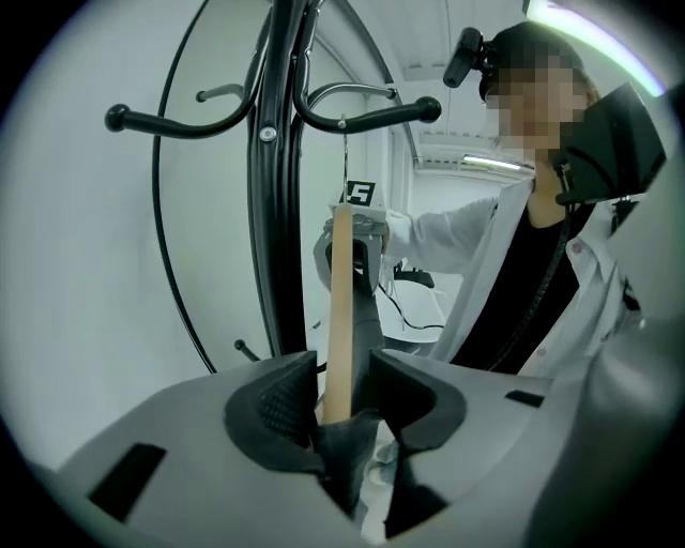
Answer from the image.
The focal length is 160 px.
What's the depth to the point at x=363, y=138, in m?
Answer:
About 1.260m.
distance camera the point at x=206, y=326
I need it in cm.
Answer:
About 48.7cm.
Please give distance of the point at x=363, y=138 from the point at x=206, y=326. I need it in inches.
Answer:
About 71.5in.
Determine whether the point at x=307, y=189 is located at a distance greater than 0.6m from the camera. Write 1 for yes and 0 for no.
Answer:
1
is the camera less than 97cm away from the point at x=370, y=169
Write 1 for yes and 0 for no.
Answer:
0
